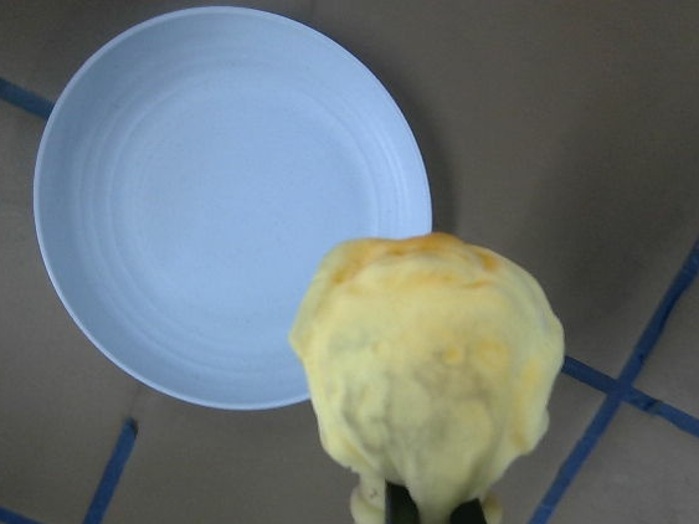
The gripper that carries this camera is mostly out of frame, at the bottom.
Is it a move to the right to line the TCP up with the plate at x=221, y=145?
no
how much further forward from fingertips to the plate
roughly 157mm
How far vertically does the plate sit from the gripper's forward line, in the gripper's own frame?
121mm up
